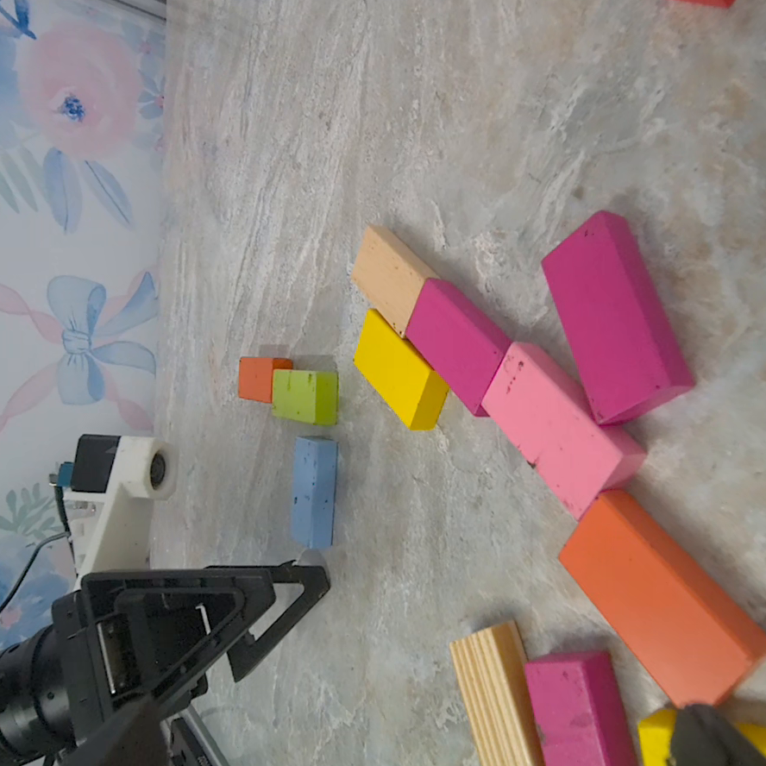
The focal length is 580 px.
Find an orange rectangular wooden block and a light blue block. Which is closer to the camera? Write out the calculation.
Orange rectangular wooden block: at (696, 641), depth ≈ 16.4 cm
Light blue block: at (317, 451), depth ≈ 34.4 cm
Depths: 16.4 < 34.4
Closer to the camera: orange rectangular wooden block
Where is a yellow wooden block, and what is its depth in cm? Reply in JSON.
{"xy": [414, 390], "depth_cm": 27.3}
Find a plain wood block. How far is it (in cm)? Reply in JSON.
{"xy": [489, 659], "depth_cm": 23.0}
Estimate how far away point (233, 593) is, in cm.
26.2
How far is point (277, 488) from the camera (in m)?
0.42
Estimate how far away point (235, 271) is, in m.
0.48
